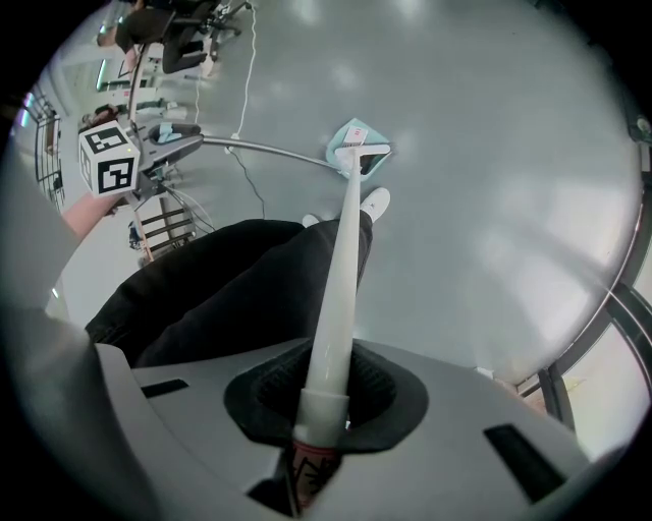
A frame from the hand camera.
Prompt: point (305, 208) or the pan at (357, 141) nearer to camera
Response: The pan at (357, 141) is closer to the camera.

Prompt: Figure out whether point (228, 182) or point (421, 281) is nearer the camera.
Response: Looks like point (421, 281).

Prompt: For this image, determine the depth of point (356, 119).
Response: I'd estimate 576 mm.

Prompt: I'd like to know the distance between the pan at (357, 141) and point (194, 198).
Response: Best guess: 2248 mm.

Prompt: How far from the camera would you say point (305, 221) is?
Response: Point (305, 221) sits about 931 mm away.

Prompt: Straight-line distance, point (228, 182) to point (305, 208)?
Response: About 872 mm.

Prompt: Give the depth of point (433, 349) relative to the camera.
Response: Close to 891 mm.

